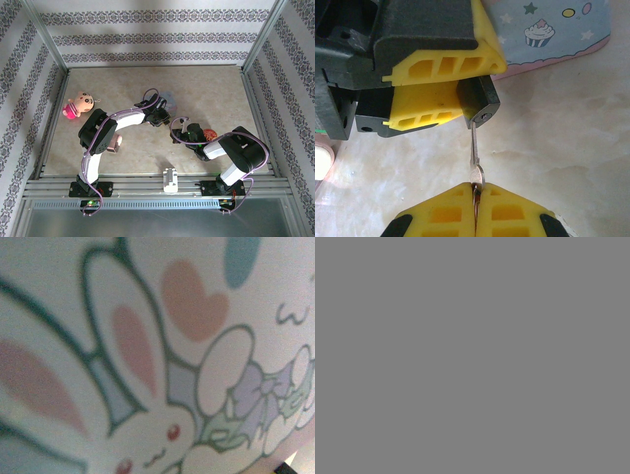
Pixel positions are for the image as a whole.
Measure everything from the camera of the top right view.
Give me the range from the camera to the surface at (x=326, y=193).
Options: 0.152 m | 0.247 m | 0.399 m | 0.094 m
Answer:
0.247 m
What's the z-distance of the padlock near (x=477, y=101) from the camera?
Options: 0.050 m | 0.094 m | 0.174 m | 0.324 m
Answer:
0.094 m
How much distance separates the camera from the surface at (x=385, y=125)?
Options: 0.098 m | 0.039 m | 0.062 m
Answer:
0.098 m
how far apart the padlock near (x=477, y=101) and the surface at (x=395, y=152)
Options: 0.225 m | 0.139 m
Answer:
0.139 m
